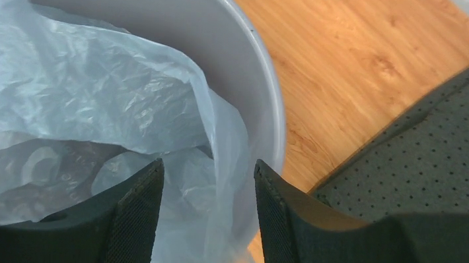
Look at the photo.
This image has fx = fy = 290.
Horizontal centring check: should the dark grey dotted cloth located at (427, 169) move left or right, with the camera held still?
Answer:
left
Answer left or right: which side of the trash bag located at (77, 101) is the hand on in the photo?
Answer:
right
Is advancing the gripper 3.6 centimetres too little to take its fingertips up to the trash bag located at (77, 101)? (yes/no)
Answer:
yes
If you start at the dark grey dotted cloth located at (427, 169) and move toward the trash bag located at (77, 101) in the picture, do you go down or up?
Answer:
up
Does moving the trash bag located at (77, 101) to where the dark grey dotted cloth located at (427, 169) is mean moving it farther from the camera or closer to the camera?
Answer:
farther
